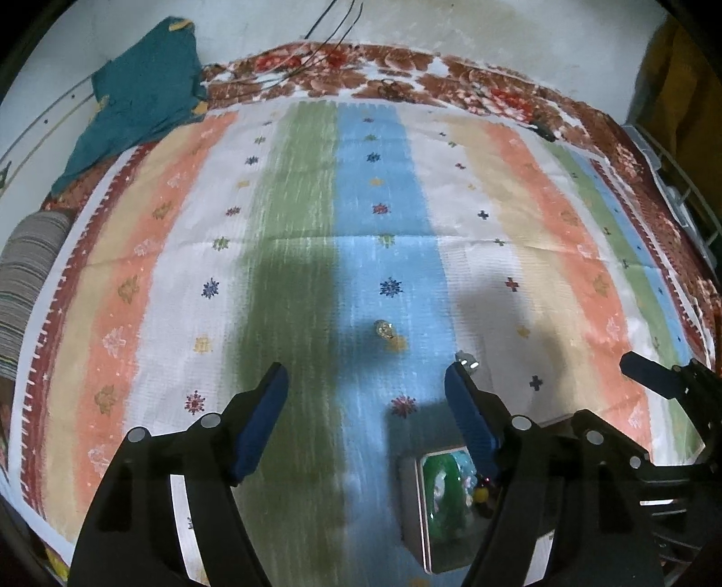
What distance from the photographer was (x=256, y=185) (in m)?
0.340

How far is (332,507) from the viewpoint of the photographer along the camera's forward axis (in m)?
0.172

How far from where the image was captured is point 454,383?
4.17 inches

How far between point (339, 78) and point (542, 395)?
30.60 inches

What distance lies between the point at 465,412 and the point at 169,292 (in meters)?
0.303

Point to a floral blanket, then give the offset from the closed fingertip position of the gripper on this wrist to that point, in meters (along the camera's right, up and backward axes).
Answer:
(451, 86), offset (0.233, 0.613, -0.438)

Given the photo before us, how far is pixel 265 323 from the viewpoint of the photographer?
0.247 metres

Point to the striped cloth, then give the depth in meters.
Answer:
(563,235), 0.348 meters

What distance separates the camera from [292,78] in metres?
0.531

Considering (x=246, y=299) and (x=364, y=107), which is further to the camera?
(x=364, y=107)

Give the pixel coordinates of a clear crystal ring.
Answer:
(384, 328)

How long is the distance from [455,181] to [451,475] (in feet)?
1.244

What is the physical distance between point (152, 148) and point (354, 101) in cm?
45.1

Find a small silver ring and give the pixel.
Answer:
(468, 360)

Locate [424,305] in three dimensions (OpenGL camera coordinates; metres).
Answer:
(0.059, -0.007, -0.274)

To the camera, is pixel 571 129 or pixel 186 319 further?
pixel 571 129

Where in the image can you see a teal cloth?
(139, 99)

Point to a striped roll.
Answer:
(27, 280)

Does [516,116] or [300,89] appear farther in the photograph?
[516,116]

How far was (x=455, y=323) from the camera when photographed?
0.872 feet

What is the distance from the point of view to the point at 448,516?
173mm

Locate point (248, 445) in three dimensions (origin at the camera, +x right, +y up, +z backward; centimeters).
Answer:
(-3.7, -4.7, -7.4)

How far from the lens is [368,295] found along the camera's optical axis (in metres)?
0.274
